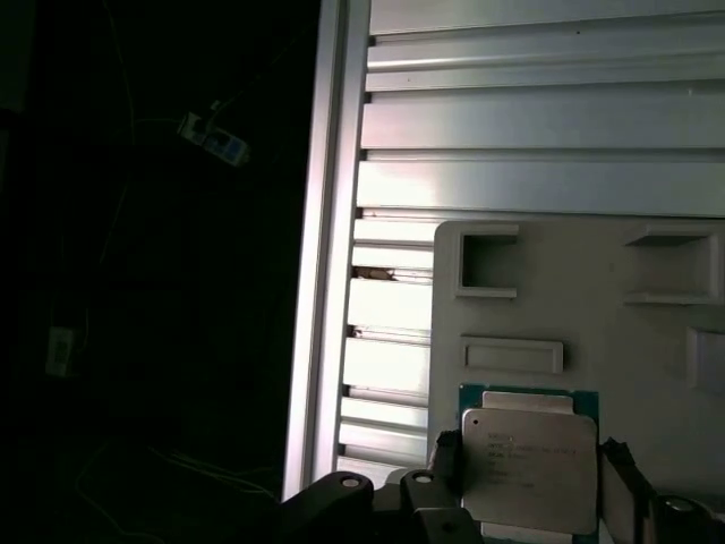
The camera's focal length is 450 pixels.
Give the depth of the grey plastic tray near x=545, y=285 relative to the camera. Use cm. 25.5
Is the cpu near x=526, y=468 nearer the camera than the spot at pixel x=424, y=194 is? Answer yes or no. yes
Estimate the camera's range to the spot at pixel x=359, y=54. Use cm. 29.1
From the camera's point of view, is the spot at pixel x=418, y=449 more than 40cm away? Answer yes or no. no
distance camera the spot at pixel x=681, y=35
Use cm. 25.1
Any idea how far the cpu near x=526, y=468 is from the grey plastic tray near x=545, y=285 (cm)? 12.7
